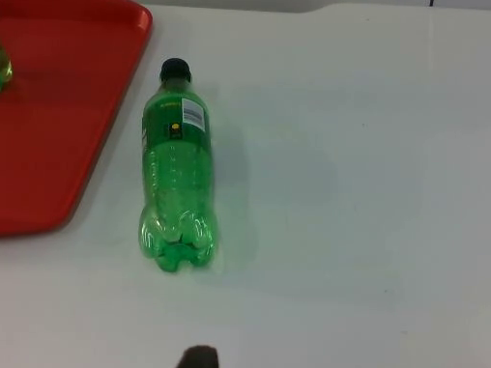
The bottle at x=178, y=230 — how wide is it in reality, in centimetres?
5.7
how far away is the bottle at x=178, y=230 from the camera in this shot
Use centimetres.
46.4
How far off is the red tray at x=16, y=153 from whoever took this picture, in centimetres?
57.3
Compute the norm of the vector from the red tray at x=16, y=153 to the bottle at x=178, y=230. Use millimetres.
213
